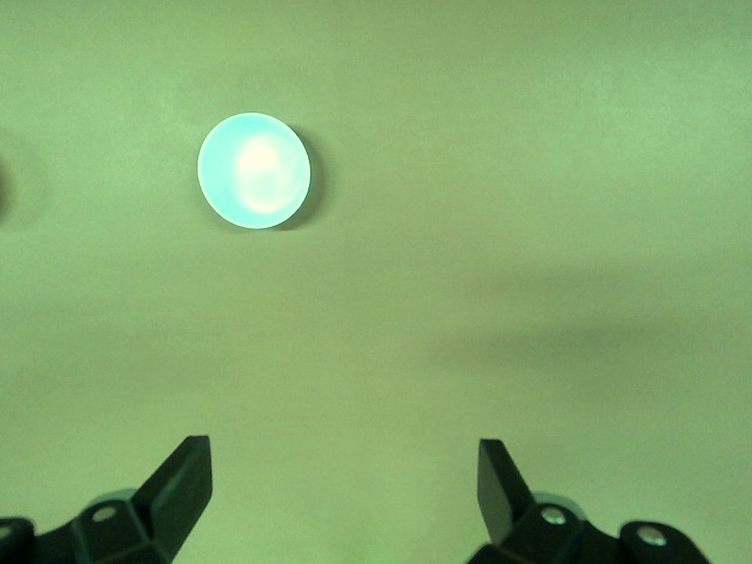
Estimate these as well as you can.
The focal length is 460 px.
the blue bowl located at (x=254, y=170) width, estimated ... 12cm
